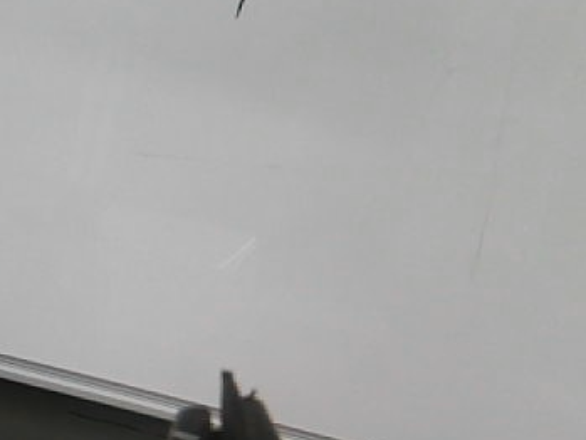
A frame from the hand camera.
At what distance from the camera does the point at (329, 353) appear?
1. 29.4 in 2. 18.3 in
2. 18.3 in
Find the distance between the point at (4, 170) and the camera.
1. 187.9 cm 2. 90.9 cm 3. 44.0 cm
3. 44.0 cm
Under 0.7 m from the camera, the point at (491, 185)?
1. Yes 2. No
1. Yes
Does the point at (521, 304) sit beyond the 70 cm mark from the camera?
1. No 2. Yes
1. No
